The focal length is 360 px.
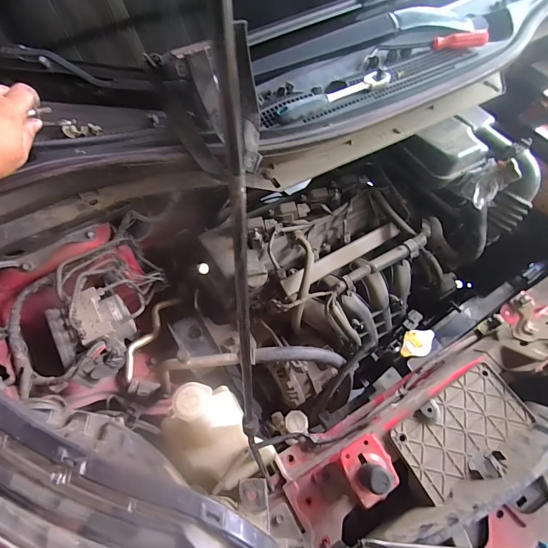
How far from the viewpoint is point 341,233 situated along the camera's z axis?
761 mm

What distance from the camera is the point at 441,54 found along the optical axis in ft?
1.928

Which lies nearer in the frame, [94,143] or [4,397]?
[4,397]

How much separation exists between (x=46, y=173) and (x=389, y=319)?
0.649 meters

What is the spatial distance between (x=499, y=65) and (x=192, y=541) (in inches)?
32.08

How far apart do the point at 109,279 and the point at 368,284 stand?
493mm

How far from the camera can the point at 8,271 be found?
0.570 meters

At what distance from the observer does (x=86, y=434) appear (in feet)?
1.252

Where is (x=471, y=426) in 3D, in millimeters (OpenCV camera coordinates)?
(273, 211, 497)

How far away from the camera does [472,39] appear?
1.917 ft

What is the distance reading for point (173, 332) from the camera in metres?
0.694

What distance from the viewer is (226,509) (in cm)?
36.2

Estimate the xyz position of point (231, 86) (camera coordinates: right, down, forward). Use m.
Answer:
(-0.016, -0.072, 0.138)

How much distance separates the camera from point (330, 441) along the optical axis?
0.529 metres

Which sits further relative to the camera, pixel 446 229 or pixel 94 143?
pixel 446 229

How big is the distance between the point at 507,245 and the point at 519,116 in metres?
0.396

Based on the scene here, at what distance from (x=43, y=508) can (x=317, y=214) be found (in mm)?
630

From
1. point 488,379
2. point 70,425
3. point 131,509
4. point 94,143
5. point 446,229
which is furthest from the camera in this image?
point 446,229

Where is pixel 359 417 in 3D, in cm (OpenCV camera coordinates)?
(13.0, 21.8, 54.2)

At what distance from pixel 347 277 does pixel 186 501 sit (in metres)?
0.450

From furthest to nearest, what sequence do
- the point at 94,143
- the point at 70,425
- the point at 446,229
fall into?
the point at 446,229 → the point at 94,143 → the point at 70,425

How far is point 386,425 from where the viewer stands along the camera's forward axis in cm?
49.4
